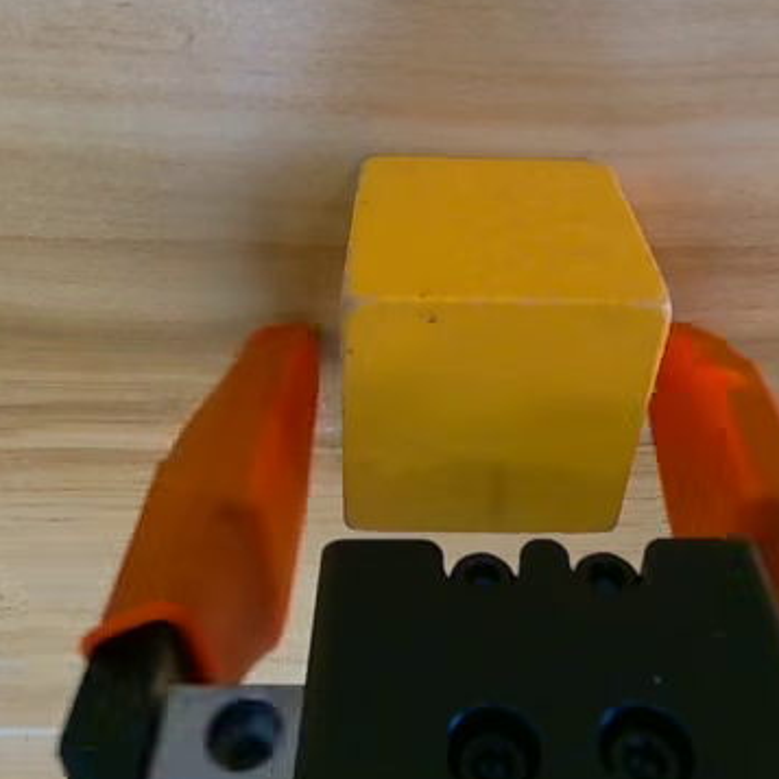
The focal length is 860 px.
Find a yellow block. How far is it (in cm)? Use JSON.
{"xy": [507, 304], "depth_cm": 10.0}
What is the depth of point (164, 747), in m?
0.074
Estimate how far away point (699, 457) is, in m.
0.118
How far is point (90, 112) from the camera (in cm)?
12.6
